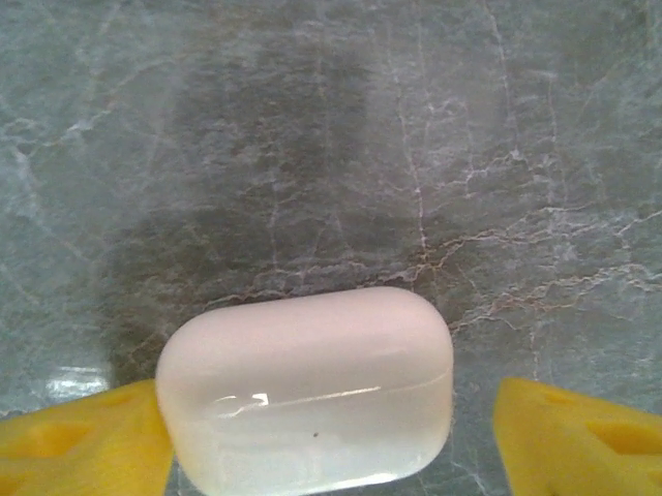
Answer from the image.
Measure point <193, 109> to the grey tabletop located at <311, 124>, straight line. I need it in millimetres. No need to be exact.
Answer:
23 mm
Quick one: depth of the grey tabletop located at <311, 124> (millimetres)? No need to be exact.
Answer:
80 mm
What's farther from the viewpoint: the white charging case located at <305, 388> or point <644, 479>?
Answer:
The white charging case located at <305, 388>
